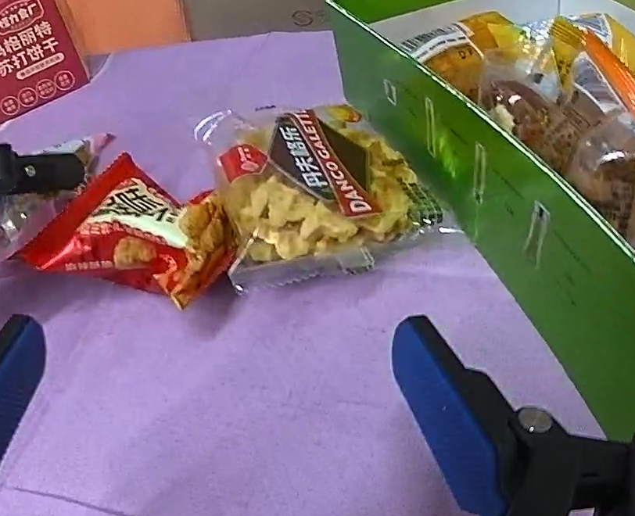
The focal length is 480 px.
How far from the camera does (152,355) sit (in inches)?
6.93

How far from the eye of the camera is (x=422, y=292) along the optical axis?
0.604ft

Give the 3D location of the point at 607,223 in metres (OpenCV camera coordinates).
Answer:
(0.080, -0.006, 0.115)

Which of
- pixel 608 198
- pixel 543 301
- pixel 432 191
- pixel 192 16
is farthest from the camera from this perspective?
pixel 192 16

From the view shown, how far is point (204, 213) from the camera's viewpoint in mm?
181

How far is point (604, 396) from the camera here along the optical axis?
0.452 feet

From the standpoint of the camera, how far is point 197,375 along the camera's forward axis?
6.46 inches

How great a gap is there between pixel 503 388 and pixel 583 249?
0.187 ft

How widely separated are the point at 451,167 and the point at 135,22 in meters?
0.716

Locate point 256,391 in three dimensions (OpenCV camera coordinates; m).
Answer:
(-0.019, 0.046, 0.160)

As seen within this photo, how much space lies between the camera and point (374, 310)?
179mm

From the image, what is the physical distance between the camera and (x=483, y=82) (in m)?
0.183

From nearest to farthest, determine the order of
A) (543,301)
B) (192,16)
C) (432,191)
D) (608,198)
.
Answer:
1. (608,198)
2. (543,301)
3. (432,191)
4. (192,16)

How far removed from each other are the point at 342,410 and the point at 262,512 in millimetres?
42

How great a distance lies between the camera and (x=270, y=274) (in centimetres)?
18.4

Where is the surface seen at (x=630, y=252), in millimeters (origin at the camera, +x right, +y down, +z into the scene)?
(84, 2, 109)

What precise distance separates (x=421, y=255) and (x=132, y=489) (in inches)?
5.43

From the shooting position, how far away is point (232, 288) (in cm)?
18.9

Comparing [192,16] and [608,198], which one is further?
[192,16]

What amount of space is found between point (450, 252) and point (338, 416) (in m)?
0.082

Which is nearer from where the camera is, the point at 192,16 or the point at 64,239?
the point at 64,239

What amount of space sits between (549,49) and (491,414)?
0.161 m

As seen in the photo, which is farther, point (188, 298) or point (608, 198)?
point (188, 298)
